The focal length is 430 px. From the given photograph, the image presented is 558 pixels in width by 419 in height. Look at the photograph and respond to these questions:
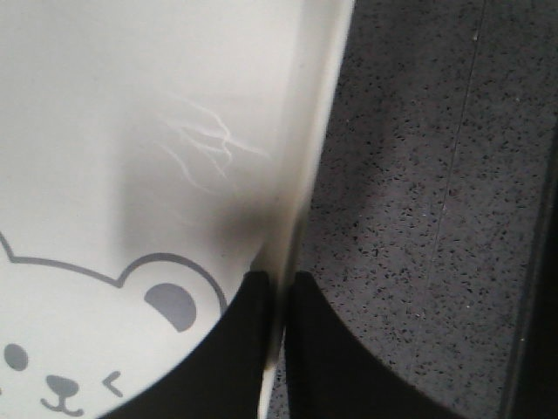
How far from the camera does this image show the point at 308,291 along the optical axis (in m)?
0.103

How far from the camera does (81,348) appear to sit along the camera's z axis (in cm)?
14.1

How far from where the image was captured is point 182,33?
120mm

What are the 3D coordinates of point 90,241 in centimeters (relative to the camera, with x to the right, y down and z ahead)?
(-5.9, 1.5, 13.8)

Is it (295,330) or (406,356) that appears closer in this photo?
(295,330)

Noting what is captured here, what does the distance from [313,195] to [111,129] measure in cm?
15.0

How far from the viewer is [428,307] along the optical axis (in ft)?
0.869

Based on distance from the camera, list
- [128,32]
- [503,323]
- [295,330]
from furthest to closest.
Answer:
[503,323] > [128,32] > [295,330]

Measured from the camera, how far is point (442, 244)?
26.7cm

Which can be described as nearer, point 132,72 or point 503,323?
point 132,72

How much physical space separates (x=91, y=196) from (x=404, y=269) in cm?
19.5

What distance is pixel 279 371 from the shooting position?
0.888ft

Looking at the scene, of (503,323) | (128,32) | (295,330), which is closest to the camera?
(295,330)

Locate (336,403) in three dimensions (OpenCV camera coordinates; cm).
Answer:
(0.9, 3.0, 6.1)

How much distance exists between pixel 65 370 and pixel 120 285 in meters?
0.035

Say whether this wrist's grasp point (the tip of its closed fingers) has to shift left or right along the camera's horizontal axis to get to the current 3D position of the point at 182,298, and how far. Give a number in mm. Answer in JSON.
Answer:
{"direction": "left", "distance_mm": 30}

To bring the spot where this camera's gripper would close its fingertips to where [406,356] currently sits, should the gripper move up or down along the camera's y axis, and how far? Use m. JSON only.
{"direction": "down", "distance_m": 0.070}

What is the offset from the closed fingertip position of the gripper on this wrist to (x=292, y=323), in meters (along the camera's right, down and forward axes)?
(0.003, -0.002, -0.027)

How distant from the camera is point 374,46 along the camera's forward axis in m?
0.278

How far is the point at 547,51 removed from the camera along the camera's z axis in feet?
0.886

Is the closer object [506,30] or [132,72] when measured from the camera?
[132,72]

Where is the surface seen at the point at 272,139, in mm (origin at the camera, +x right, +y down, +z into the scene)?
(-1, -16, 129)

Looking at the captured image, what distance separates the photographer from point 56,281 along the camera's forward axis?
0.139 m

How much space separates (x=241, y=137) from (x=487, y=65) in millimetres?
211

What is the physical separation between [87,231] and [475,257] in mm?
223

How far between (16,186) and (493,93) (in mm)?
262

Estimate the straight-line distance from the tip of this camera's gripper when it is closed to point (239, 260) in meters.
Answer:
0.020
